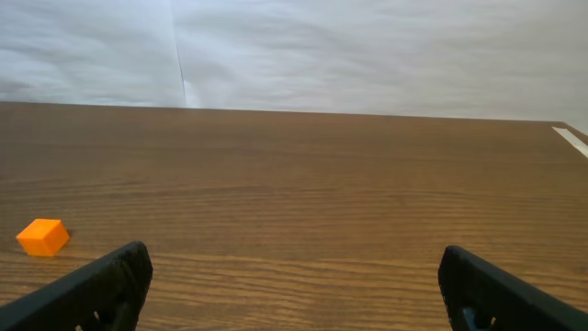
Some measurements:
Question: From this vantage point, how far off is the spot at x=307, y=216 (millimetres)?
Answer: 366 millimetres

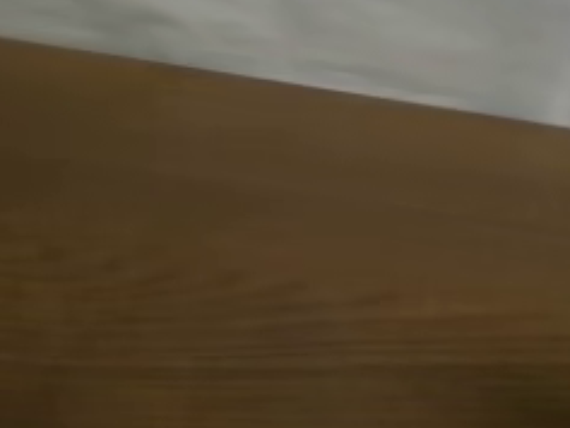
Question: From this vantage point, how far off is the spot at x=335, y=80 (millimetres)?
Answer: 647 millimetres

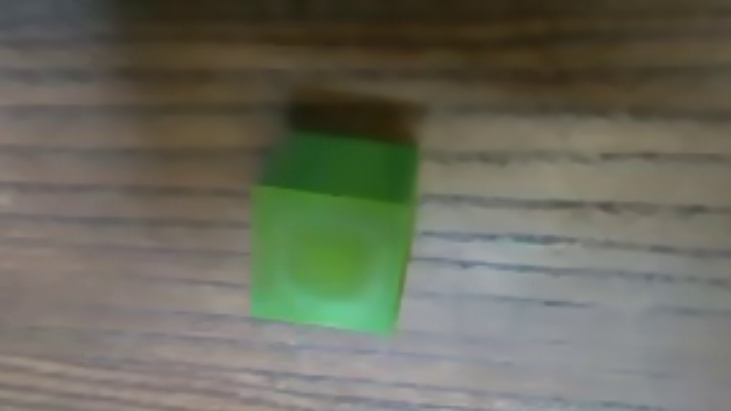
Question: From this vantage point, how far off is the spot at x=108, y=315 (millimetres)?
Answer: 182 millimetres

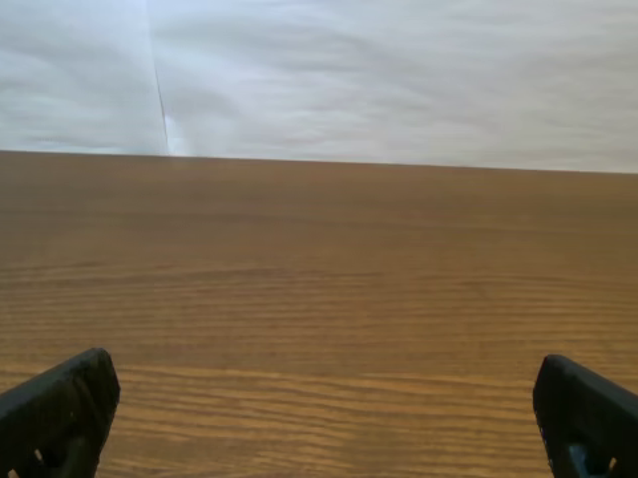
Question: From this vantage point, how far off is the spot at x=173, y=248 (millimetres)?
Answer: 440 millimetres

